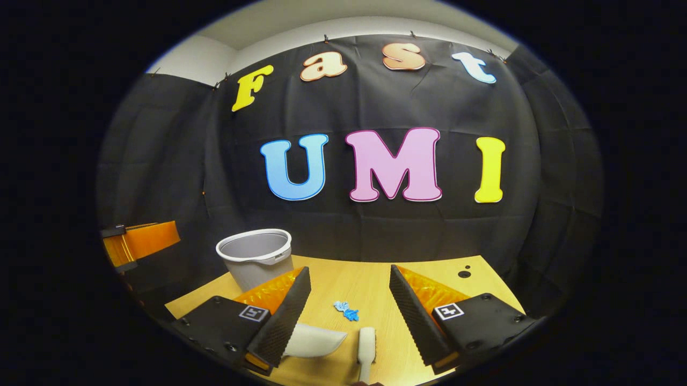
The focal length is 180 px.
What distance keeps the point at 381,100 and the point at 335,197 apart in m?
0.434

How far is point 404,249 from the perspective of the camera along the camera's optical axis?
604 millimetres

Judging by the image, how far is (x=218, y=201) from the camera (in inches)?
26.10

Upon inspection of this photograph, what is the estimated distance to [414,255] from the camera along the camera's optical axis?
0.602 metres

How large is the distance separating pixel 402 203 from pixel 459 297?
20.13 inches

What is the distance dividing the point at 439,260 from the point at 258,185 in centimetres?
84.7

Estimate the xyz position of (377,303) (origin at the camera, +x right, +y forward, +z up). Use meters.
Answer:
(0.091, 0.390, -0.340)

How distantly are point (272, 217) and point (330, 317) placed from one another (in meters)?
0.510

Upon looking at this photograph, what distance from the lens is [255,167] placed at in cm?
66.4

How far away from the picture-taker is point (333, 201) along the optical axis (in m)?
0.622

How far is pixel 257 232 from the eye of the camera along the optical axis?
0.445m

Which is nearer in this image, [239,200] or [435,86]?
[435,86]

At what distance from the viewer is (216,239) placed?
2.074 feet

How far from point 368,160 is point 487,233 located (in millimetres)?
603

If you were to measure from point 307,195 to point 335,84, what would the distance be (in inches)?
20.10

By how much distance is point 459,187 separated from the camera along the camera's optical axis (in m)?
0.511

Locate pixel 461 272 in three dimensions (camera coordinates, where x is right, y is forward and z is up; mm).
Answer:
(429, 464, -311)

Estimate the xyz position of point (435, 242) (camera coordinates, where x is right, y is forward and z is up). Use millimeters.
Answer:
(349, 573, -198)

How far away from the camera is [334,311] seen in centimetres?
36.7
